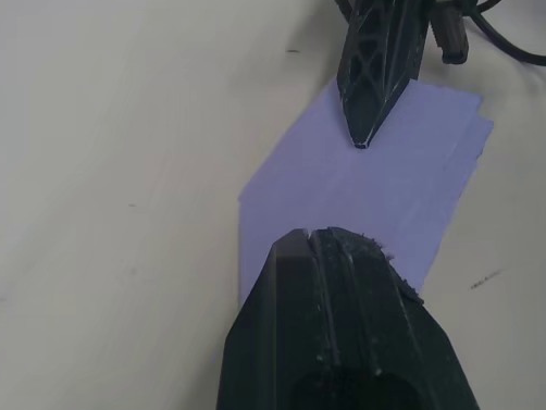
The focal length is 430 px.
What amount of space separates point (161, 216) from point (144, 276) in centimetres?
2.7

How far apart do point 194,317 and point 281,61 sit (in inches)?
5.85

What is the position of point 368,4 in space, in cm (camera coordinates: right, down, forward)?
(3.7, -7.7, 16.4)

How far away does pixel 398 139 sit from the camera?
15.6 centimetres

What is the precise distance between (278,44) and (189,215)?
4.88 inches

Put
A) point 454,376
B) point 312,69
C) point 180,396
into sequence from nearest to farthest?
1. point 454,376
2. point 180,396
3. point 312,69

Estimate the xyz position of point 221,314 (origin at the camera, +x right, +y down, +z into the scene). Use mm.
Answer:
(-19, 40, 156)

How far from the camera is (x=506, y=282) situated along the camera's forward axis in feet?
0.531

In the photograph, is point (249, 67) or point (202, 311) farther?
point (249, 67)

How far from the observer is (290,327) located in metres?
0.062

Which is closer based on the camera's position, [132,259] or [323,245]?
[323,245]

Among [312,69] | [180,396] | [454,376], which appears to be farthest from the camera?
[312,69]

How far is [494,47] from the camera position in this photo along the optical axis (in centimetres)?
24.7

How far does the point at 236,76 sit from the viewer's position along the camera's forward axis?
230 mm

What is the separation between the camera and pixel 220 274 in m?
0.164

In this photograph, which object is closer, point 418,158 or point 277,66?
point 418,158

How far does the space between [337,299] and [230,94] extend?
0.574 ft

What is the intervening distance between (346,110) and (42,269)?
0.131 m

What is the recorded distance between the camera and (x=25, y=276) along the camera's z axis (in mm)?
165

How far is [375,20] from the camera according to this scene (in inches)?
6.28

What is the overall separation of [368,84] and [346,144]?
0.023 metres

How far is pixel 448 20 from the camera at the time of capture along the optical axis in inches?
6.90

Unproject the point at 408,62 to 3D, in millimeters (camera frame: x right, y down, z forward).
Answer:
(53, -56, 165)
